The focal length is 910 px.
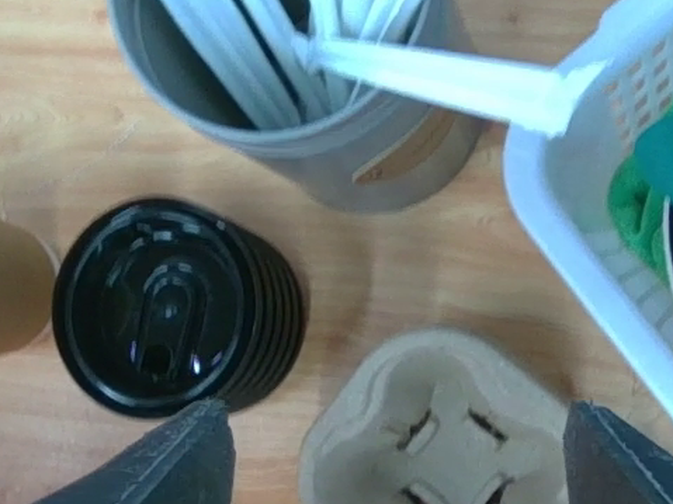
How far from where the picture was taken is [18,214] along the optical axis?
18.76 inches

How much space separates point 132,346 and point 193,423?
0.262 meters

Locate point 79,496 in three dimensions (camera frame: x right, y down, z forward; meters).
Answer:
(-0.029, 0.028, 0.102)

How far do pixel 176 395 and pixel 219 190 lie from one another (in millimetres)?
122

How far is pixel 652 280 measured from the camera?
1.138 ft

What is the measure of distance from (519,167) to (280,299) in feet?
0.412

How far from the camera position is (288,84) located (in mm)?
352

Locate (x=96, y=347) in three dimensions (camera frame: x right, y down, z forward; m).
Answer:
(-0.099, 0.040, 0.381)

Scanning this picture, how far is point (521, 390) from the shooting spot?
0.340 meters

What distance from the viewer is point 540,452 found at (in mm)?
371

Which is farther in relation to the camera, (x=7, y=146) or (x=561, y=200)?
(x=7, y=146)

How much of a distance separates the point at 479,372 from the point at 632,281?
0.067 metres

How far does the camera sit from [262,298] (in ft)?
1.192

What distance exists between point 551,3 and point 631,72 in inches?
4.52

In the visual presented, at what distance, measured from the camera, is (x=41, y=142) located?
477mm

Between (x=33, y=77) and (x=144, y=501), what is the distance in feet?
1.374

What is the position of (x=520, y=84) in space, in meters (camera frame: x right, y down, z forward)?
(0.037, -0.033, 0.181)

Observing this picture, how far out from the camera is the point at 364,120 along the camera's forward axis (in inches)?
11.11

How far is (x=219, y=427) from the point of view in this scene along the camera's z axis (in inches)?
5.69
